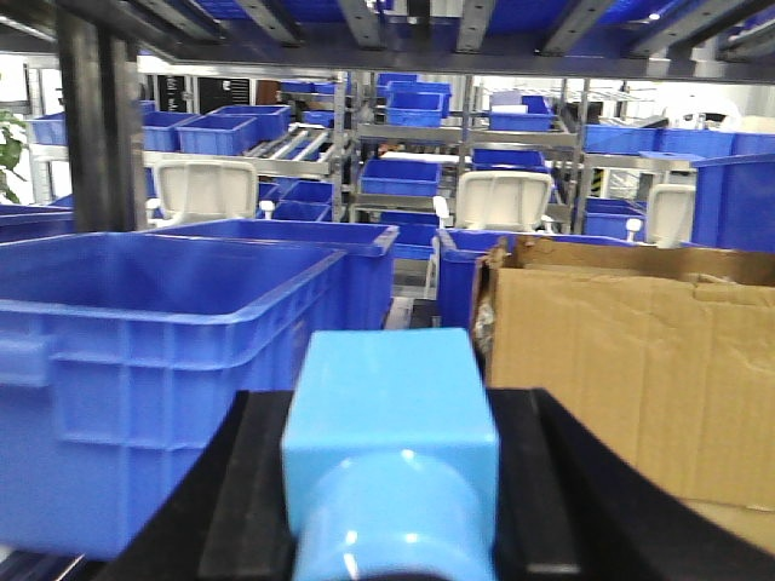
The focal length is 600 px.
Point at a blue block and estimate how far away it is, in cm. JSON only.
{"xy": [391, 444], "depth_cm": 8.2}
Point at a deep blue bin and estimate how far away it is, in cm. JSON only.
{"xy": [733, 202], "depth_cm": 97.3}
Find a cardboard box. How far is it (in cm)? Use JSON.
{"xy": [649, 339], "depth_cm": 38.0}
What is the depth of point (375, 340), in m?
0.108
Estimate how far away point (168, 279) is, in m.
0.748
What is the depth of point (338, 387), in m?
0.093
